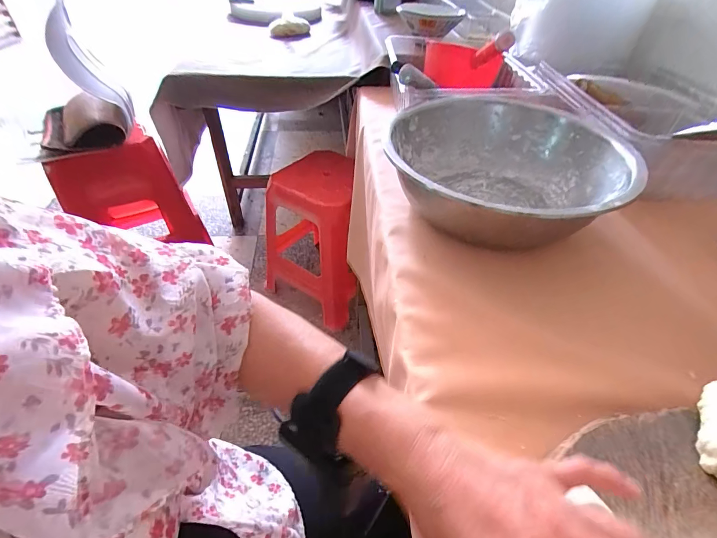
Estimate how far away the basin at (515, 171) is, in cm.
54.1
